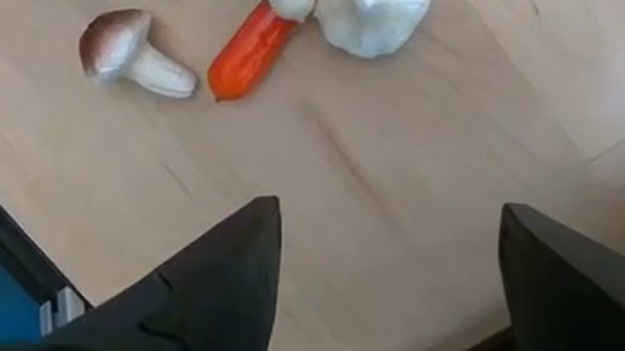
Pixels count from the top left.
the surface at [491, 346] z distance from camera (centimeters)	21.5
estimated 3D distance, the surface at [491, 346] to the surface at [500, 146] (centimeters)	7.5
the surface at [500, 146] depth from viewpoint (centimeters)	19.1
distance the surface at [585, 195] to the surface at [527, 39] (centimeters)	5.6
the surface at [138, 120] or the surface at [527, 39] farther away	surface at [138, 120]
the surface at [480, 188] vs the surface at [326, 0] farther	surface at [480, 188]
